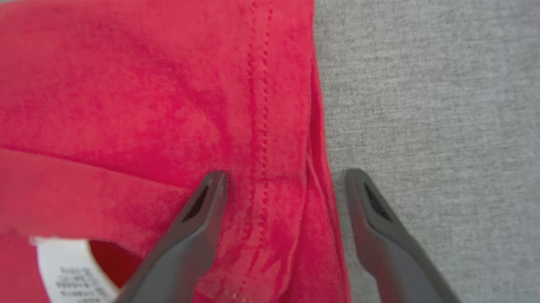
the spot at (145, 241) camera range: 9 cm
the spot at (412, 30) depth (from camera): 10 cm
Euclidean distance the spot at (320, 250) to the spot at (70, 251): 7 cm
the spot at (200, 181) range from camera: 10 cm
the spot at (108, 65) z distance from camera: 10 cm
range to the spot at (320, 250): 9 cm
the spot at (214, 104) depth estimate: 10 cm
